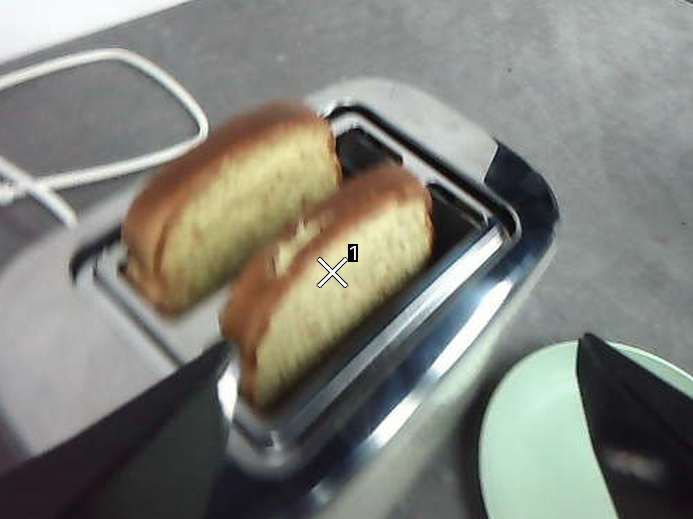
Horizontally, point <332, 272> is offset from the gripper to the left.
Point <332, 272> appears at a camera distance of 236 mm.
